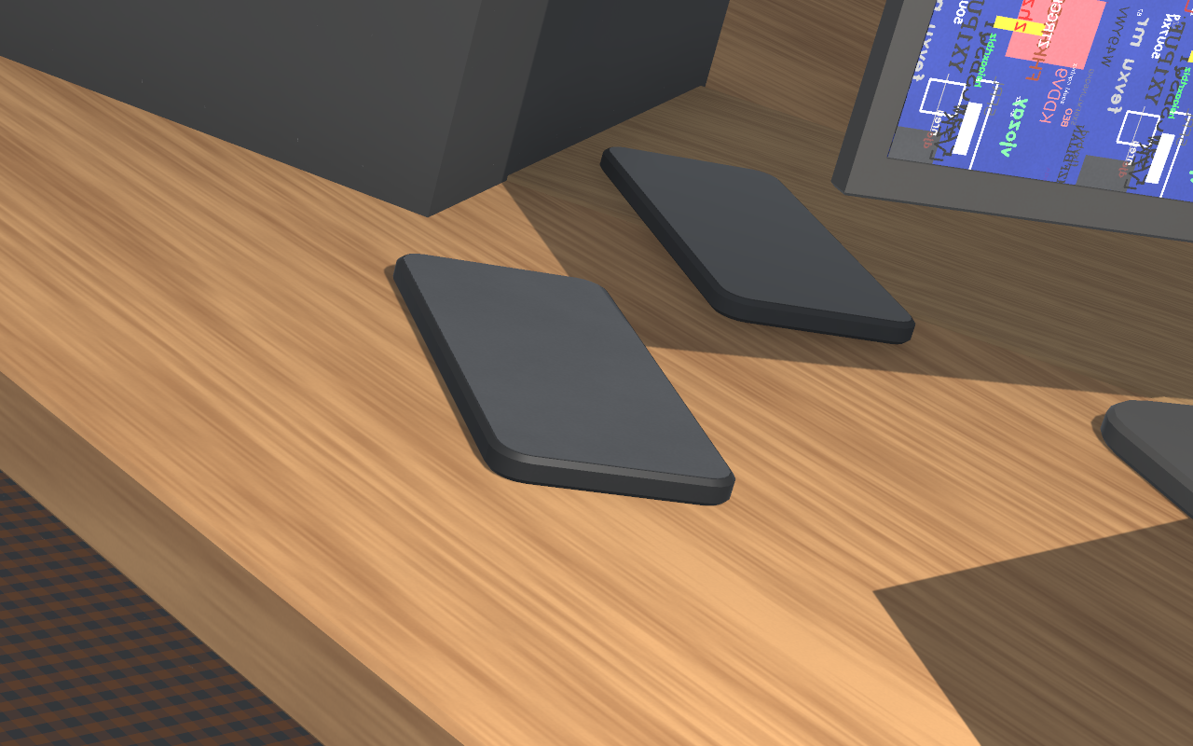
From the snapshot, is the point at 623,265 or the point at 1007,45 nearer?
the point at 1007,45

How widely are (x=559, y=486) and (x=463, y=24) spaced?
0.709ft

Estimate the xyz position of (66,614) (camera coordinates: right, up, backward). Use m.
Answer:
(-0.437, -0.200, -2.042)

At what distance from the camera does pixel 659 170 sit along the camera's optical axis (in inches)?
36.17

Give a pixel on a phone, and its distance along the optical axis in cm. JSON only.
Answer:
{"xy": [558, 383], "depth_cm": 69.6}

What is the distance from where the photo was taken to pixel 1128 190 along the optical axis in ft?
2.180

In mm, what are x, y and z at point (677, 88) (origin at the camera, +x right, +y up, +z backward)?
(34, 122, -1058)

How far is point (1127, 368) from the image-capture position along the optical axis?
0.870 m

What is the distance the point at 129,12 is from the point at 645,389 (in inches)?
10.16

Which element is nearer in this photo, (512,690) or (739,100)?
(512,690)

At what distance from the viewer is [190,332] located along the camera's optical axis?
68.3 centimetres

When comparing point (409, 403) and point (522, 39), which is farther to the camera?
point (522, 39)

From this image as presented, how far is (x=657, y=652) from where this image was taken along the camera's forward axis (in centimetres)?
57.7

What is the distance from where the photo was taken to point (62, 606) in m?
2.053

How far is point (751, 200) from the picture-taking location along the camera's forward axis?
0.913 metres

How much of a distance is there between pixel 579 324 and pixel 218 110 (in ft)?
0.582

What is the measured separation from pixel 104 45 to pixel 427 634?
14.60 inches

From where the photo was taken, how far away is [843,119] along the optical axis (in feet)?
3.647
